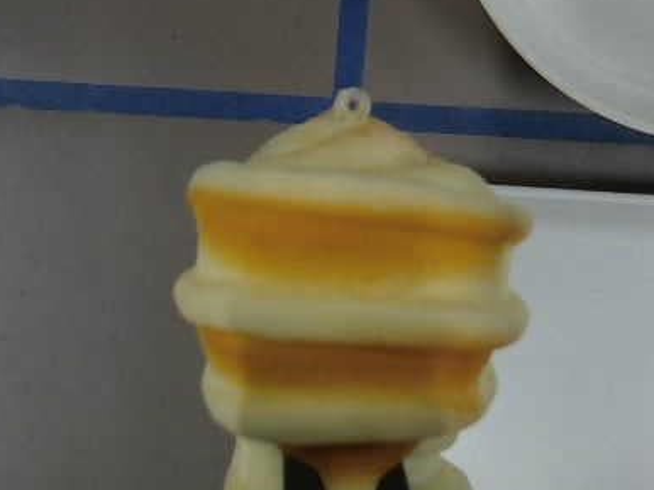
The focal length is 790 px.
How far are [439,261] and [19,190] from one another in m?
0.20

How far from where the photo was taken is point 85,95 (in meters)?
0.27

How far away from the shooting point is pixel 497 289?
136 millimetres

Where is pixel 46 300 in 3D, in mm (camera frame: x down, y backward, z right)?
(21, -294, -106)

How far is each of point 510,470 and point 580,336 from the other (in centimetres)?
6.2

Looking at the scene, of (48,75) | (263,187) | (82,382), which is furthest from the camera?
(82,382)

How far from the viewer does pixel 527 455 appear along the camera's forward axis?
1.061 ft

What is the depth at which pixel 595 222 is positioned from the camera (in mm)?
297

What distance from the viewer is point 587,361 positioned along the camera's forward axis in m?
0.31

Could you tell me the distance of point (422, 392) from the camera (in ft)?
0.44

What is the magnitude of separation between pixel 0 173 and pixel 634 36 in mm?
228

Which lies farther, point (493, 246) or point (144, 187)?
point (144, 187)

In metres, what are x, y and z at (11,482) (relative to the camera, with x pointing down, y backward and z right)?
(0.095, -0.315, -0.127)

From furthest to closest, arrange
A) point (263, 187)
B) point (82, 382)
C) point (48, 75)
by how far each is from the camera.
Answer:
point (82, 382) → point (48, 75) → point (263, 187)

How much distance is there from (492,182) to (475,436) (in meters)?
0.10

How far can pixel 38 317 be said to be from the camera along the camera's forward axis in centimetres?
29.5

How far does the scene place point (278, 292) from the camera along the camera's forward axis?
131 millimetres

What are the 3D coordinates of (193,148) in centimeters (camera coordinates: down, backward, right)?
(-3.5, -28.1, -4.8)

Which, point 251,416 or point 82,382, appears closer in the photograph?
point 251,416

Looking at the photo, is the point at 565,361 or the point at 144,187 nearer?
the point at 144,187

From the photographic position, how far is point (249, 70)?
10.78 inches

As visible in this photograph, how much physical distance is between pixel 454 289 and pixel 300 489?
1.72 inches
